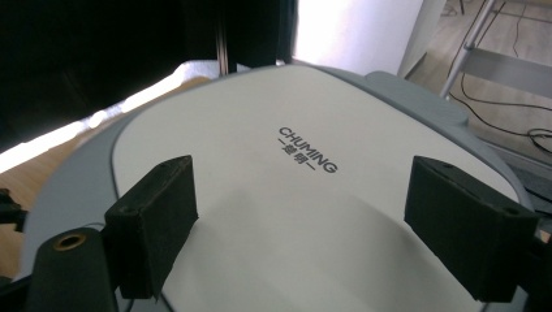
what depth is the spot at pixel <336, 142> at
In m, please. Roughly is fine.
0.15 m

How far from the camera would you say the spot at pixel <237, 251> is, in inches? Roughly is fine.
4 in

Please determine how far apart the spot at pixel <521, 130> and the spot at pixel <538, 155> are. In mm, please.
208 mm

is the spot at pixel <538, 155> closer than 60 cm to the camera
No

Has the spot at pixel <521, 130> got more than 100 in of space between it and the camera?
No

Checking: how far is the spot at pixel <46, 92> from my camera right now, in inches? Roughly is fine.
42 in

